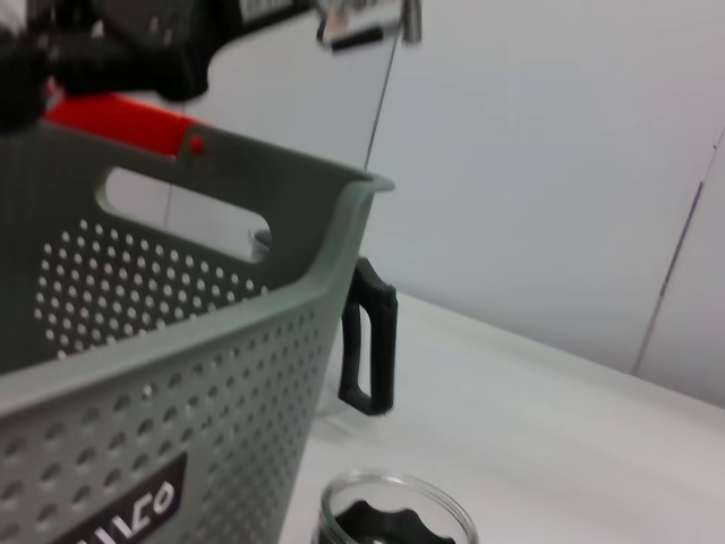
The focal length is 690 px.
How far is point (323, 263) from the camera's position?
0.860 feet

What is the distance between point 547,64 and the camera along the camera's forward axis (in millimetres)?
819

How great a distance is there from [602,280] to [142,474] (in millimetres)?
744

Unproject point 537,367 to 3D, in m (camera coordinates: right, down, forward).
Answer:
(0.199, 0.100, 0.757)

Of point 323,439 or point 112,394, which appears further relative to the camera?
point 323,439

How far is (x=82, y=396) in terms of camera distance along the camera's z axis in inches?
5.79

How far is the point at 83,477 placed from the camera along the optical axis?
164mm

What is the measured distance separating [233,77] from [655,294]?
54.5cm

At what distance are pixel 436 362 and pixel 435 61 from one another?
39.4 centimetres

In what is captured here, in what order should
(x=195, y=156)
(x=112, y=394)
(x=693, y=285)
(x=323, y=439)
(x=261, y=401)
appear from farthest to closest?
(x=693, y=285) > (x=323, y=439) > (x=195, y=156) > (x=261, y=401) > (x=112, y=394)

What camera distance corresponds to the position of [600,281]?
83.9 cm

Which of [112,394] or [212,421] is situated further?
[212,421]

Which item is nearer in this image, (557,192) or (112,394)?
(112,394)

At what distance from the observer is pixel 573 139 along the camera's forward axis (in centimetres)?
82.3

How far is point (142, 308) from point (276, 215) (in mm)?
102

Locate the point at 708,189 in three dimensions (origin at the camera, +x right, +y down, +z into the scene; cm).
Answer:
(39.4, -9.7, 77.8)

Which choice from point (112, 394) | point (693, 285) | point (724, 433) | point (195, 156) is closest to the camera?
point (112, 394)

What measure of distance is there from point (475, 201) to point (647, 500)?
0.454 m

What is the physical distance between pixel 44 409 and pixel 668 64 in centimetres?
80.0

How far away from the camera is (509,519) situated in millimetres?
440

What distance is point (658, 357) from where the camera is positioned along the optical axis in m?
0.831

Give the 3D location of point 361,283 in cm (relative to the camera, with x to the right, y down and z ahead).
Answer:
(0.4, 0.5, 47.3)

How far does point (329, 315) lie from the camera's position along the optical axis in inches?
11.54
